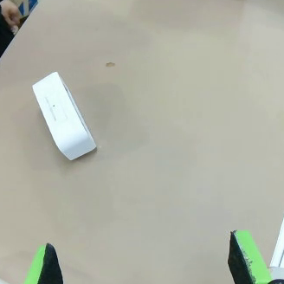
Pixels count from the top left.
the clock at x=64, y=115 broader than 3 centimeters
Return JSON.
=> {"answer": true}
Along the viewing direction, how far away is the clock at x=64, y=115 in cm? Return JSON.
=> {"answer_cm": 45.3}
